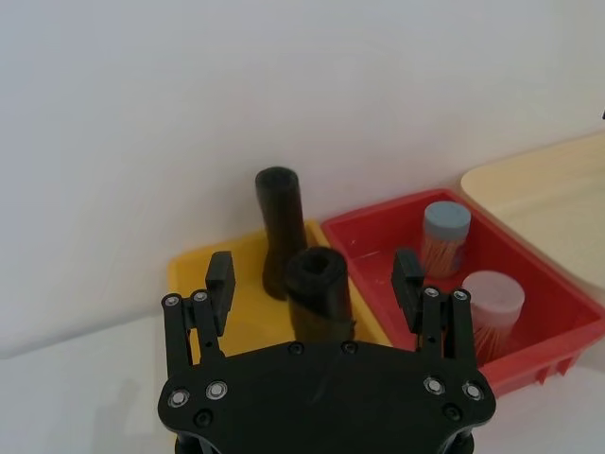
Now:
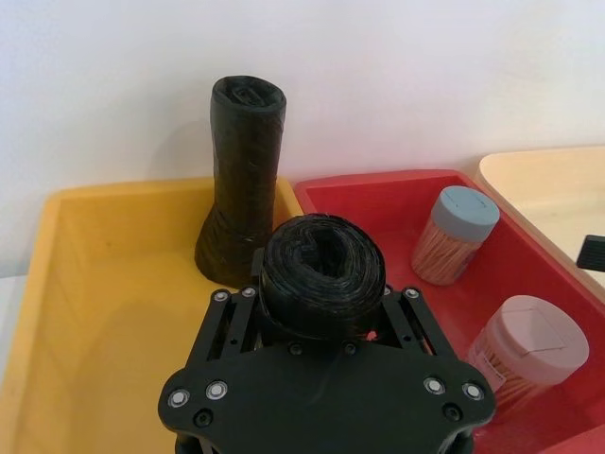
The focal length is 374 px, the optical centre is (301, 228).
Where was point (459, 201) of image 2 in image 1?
[438, 213]
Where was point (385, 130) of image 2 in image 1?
[377, 174]
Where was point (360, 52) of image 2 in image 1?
[344, 132]
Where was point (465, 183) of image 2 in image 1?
[448, 197]
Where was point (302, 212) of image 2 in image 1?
[327, 242]
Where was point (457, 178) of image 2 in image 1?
[443, 194]
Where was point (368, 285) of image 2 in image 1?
[336, 274]
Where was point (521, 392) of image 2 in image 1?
[488, 337]
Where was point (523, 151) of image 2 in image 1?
[498, 161]
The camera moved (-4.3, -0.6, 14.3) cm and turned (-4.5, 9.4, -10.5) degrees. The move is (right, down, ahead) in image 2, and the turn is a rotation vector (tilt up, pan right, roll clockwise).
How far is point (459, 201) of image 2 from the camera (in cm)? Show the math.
Same point in image 1: (438, 213)
Lens distortion: small
Without the rotation = (438, 213) rotated by (4.5, -9.4, 10.5) degrees = (375, 204)
Disparity in x = 375 - 459 = -84 px
Pixels from centre = 375 - 301 = 74 px
Depth = (focal length * move right - pixels from centre * move ahead) / disparity = (374 * (-4.3) - 74 * 14.3) / (-84) = (-1608.2 - 1058.2) / (-84) = -2666.4 / (-84) = 31.7 cm
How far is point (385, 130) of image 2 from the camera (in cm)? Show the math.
Same point in image 1: (377, 174)
Lens distortion: small
Without the rotation = (377, 174) rotated by (4.5, -9.4, 10.5) degrees = (327, 154)
Disparity in x = 327 - 385 = -58 px
Pixels from centre = 327 - 301 = 26 px
Depth = (focal length * move right - pixels from centre * move ahead) / disparity = (374 * (-4.3) - 26 * 14.3) / (-58) = (-1608.2 - 371.8) / (-58) = -1980 / (-58) = 34.1 cm
